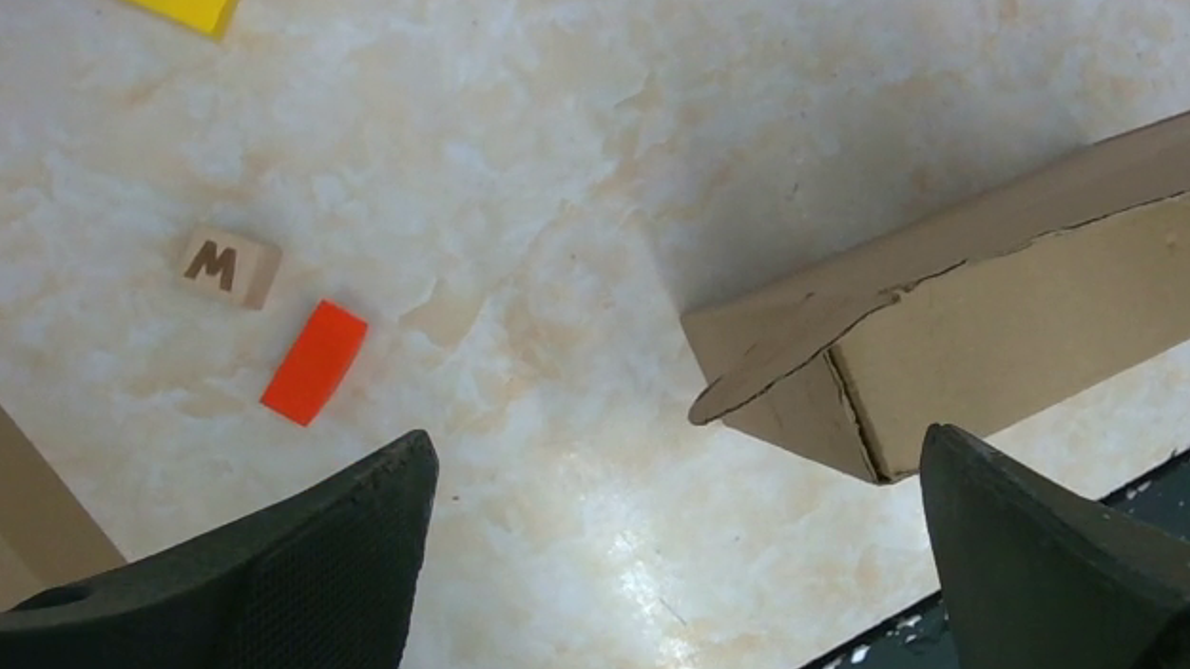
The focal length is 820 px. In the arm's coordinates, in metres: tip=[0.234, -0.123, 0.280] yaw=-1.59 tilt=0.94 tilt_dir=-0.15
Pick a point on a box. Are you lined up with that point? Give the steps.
Box: pixel (1002, 303)
Where the gripper would land, going straight down: (586, 411)
Gap right in the picture ≈ 0.115 m
Gap up in the picture ≈ 0.037 m
Picture right, in the arm's axes = (cos(yaw), sin(yaw)) = (cos(-1.59), sin(-1.59)) = (-0.019, -1.000)
Picture up, in the arm's axes = (-sin(yaw), cos(yaw)) = (1.000, -0.019)
Move = gap right · picture right + gap up · picture up = 0.115 · (-0.019, -1.000) + 0.037 · (1.000, -0.019) = (0.035, -0.116) m
Target = tip + move = (0.234, -0.123) + (0.035, -0.116) = (0.269, -0.239) m
Distance to move = √(0.035² + (-0.116)²) = 0.121 m
Lined up (within 0.02 m)? 0.121 ≥ 0.02, so no
